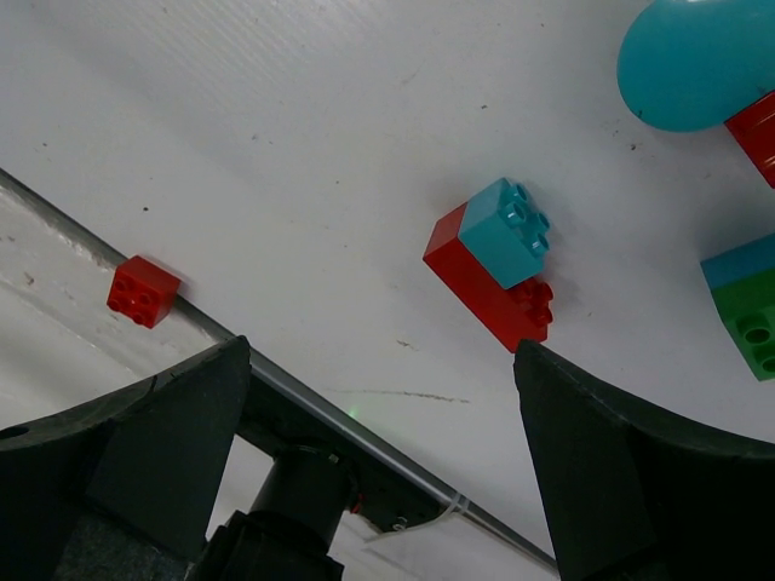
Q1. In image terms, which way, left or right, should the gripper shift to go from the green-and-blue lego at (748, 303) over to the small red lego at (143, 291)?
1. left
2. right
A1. 1

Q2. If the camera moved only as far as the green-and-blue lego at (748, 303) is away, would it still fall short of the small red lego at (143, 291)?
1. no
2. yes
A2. 2

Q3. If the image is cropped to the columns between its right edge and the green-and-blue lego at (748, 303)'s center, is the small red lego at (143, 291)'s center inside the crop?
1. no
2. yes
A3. 1

